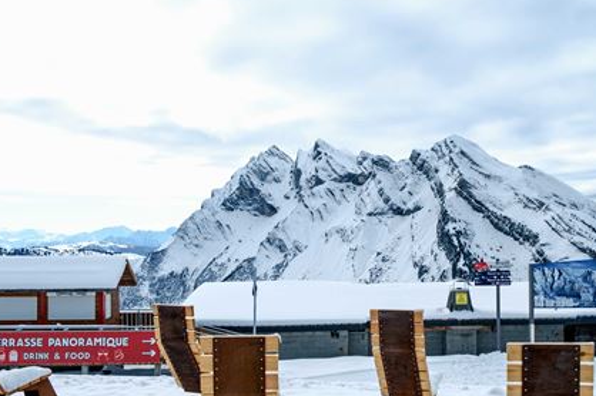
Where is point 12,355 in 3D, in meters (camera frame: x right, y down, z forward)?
(-6.85, 3.80, 16.79)

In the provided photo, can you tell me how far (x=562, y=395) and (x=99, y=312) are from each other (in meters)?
19.2

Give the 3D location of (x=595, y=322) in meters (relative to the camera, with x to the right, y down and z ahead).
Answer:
(10.35, 4.35, 23.22)

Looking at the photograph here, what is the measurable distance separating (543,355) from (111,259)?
65.7ft

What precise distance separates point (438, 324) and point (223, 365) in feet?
59.1

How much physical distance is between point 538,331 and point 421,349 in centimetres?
1670

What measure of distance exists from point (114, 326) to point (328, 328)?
8187mm

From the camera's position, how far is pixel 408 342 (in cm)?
843

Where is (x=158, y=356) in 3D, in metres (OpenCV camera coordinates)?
(-3.22, 3.70, 16.03)

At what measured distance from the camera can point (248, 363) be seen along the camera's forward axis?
248 inches

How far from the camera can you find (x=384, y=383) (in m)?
8.66

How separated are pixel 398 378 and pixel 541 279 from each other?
34.2ft

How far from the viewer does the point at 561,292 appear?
17.2 m

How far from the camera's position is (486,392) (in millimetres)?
10274

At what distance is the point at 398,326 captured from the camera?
851cm

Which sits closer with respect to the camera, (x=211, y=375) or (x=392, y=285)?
(x=211, y=375)

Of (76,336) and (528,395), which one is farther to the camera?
(76,336)

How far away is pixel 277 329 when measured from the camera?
911 inches

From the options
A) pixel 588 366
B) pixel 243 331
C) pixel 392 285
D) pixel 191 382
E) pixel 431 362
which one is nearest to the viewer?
pixel 588 366

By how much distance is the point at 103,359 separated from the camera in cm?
1652

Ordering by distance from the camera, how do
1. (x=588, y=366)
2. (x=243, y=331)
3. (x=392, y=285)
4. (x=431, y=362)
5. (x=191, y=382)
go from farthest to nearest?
(x=392, y=285), (x=243, y=331), (x=431, y=362), (x=191, y=382), (x=588, y=366)

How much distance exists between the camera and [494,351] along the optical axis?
914 inches

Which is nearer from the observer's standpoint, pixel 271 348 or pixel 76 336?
pixel 271 348
